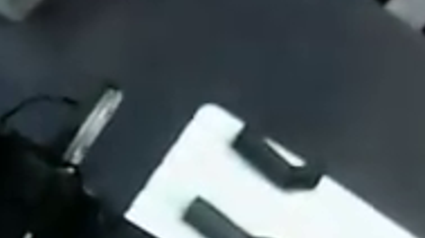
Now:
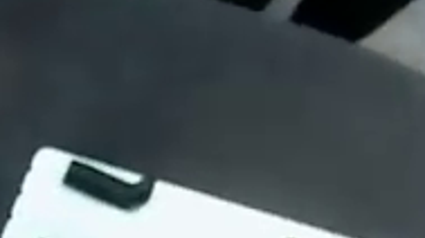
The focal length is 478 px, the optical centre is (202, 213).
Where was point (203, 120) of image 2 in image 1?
[364, 124]
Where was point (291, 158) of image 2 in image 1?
out of view
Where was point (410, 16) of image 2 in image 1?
out of view
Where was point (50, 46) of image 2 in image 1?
[229, 5]
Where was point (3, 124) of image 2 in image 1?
[168, 69]
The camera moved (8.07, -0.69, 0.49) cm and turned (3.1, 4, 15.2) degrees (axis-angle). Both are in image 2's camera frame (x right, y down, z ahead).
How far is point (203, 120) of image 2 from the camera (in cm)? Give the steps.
In image 1: (364, 124)
Lens distortion: too large to triangulate
Estimated depth ≈ 36.0 cm
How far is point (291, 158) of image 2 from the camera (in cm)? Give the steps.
In image 1: out of view, so can't triangulate
Estimated depth ≈ 35.7 cm
